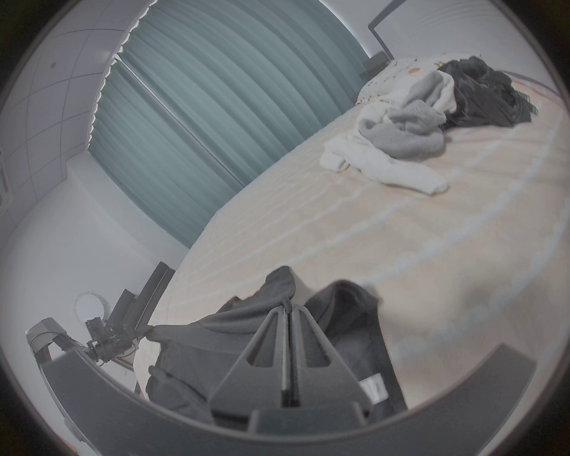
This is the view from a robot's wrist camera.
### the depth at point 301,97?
The depth is 105.3 centimeters.

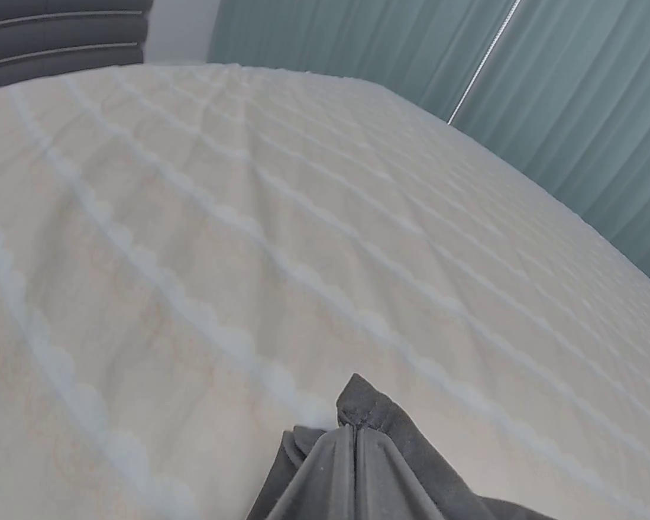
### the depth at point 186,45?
The depth is 164.0 centimeters.

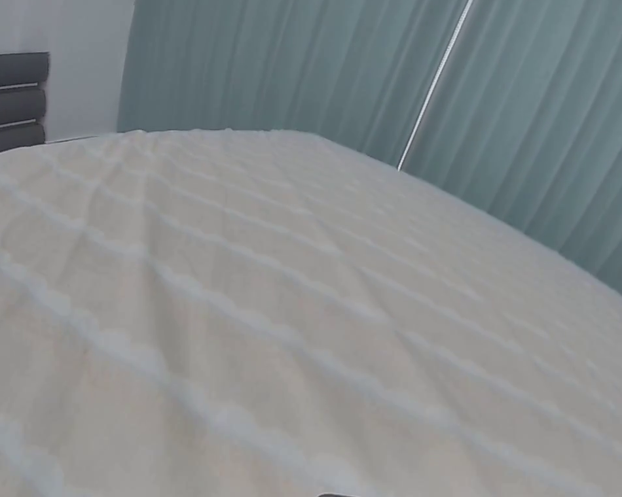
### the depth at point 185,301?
The depth is 22.4 centimeters.

